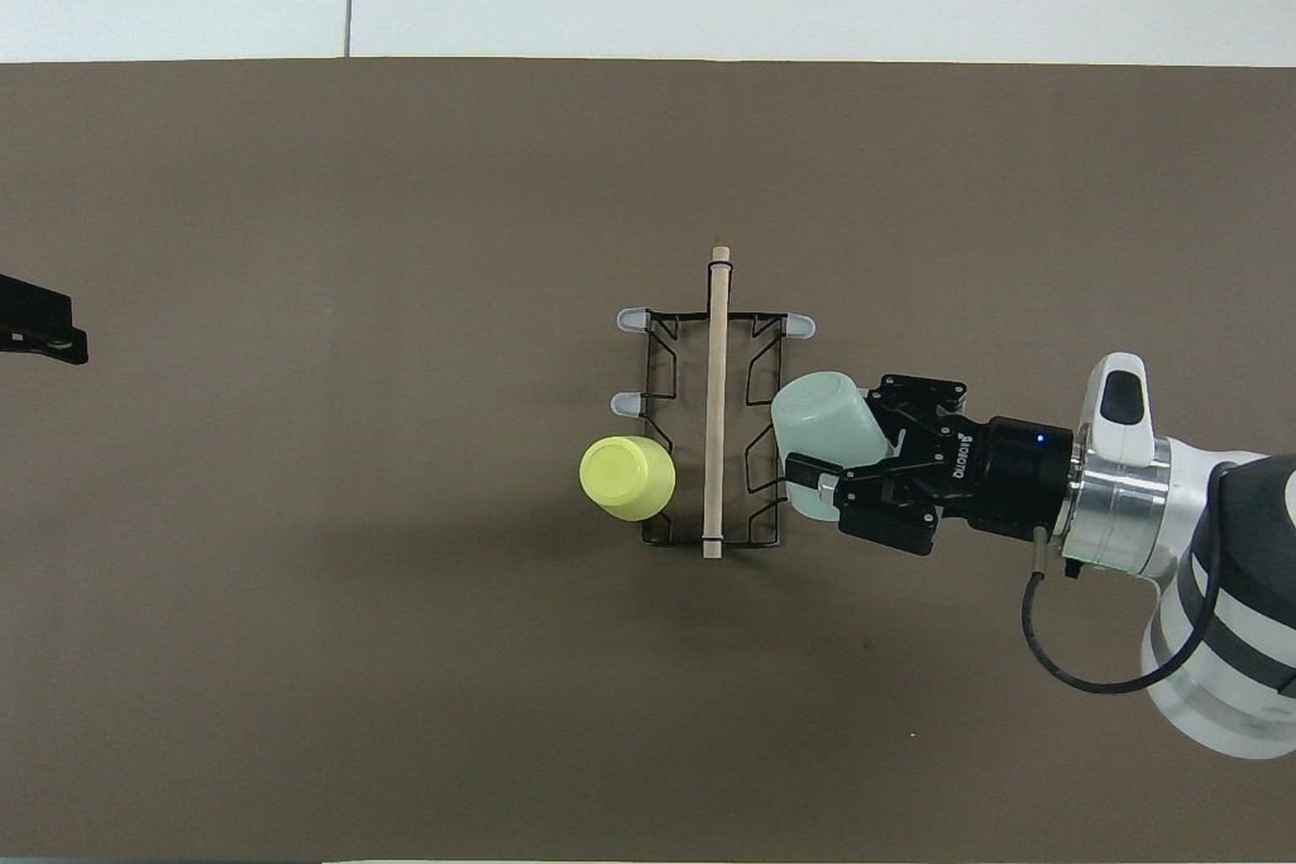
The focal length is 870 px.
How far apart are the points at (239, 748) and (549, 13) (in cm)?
79.4
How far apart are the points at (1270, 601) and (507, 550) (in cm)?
64.2
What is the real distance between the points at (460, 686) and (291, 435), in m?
0.296
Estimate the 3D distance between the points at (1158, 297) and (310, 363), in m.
0.852
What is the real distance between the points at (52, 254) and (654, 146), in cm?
62.2
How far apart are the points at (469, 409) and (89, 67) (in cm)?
54.7
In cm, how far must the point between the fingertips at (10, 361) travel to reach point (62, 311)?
8.9
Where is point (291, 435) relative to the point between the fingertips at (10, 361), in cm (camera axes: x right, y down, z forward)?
2.6, 5.0, 31.0
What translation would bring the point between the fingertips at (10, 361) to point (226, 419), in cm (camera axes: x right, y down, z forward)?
-3.8, 3.4, 31.2
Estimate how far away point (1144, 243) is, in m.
0.879
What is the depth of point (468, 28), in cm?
91.0
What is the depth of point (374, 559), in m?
0.842
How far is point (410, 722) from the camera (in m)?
0.820
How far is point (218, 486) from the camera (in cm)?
84.8
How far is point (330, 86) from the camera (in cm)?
89.4
